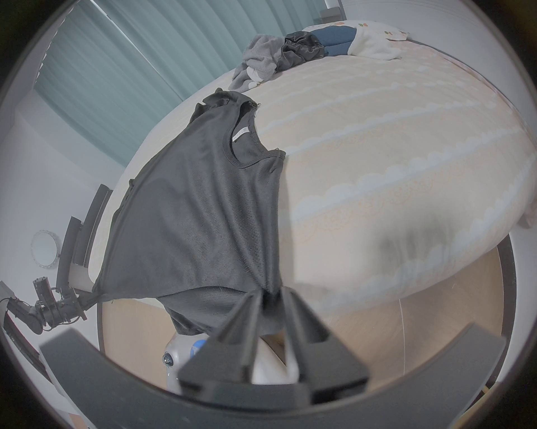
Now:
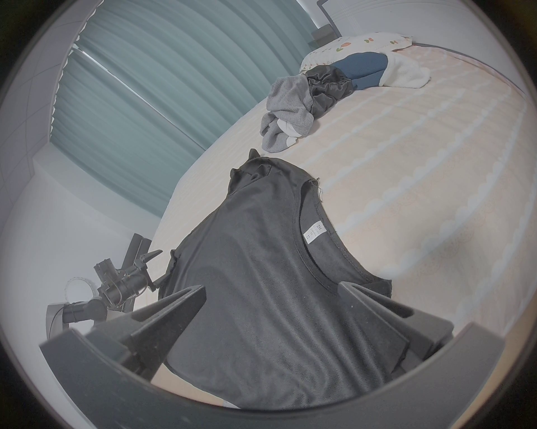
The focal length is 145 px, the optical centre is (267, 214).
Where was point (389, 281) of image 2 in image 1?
[285, 156]
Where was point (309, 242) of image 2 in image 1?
[233, 140]
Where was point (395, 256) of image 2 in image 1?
[296, 142]
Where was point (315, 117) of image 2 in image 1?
[280, 69]
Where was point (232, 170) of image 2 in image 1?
[198, 104]
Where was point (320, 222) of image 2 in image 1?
[246, 127]
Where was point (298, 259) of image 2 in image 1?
[222, 152]
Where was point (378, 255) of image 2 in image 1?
[283, 142]
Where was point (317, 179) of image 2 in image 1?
[258, 104]
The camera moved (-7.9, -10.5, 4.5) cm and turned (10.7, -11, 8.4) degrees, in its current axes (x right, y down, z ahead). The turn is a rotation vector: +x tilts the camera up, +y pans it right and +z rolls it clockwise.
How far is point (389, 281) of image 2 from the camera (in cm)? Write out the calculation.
Same point in image 1: (285, 156)
Lens distortion: too large to triangulate
Estimated depth: about 10.9 cm
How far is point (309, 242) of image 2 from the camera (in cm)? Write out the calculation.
Same point in image 1: (233, 140)
Lens distortion: too large to triangulate
Estimated depth: about 19.1 cm
